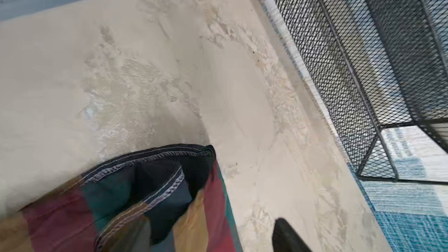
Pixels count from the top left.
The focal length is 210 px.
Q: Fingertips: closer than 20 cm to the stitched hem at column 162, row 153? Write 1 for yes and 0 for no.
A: 1
